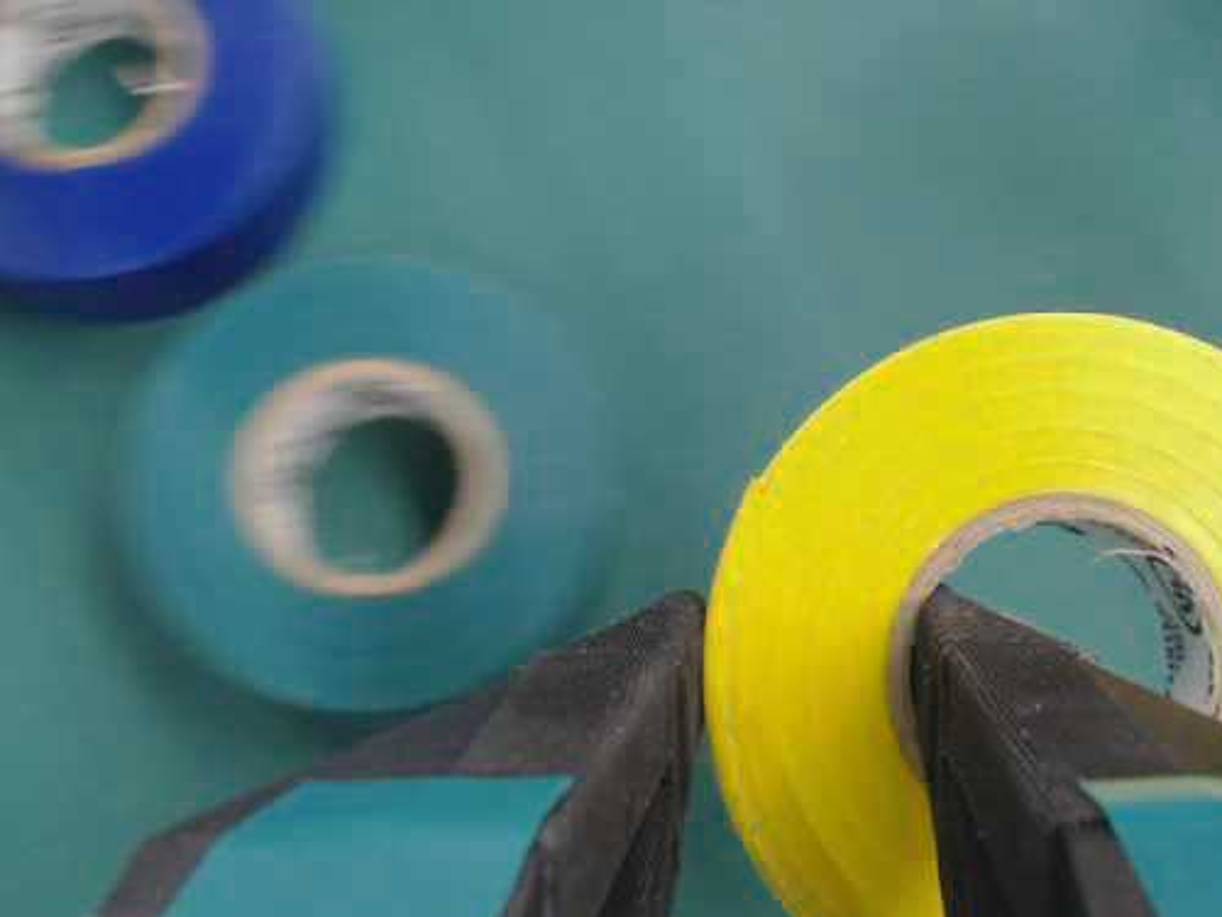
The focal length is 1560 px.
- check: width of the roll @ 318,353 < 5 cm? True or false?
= false
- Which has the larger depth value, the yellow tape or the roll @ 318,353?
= roll
